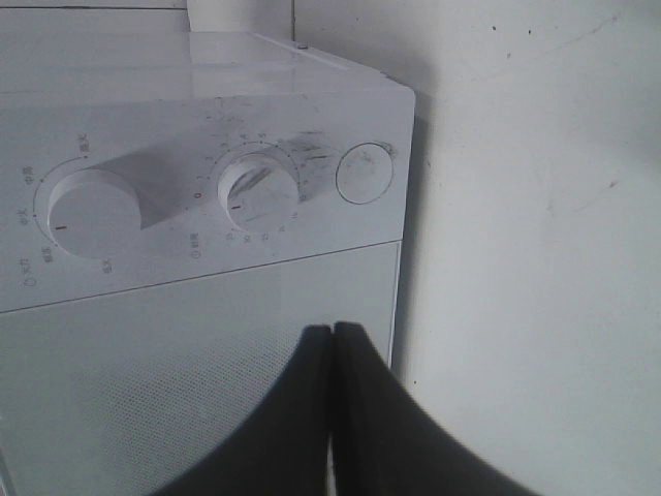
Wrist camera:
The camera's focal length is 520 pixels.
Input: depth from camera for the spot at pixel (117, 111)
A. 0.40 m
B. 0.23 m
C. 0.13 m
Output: B. 0.23 m
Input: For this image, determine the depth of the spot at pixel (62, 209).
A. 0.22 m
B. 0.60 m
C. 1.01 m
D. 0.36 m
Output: A. 0.22 m
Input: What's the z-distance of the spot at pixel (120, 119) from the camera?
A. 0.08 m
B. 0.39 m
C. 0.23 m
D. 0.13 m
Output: C. 0.23 m
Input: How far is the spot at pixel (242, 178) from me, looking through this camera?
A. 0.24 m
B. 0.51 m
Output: A. 0.24 m
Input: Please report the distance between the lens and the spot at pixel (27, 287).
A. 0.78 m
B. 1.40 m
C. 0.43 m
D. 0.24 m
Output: D. 0.24 m
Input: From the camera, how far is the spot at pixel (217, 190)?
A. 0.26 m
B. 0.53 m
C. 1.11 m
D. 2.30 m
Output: A. 0.26 m
